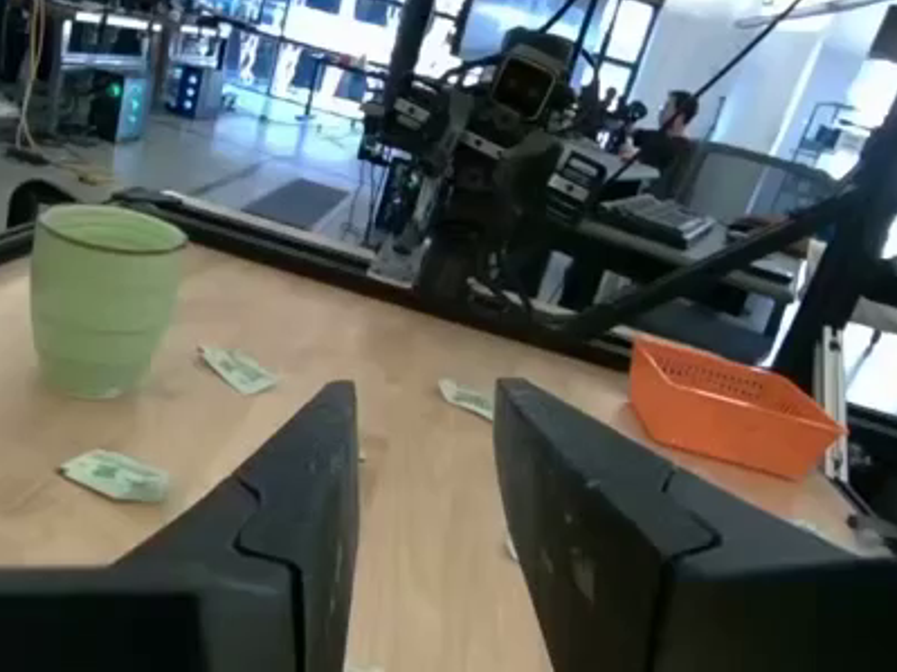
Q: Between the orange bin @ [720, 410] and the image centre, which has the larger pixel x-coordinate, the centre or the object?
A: the object
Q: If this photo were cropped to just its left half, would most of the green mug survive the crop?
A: yes
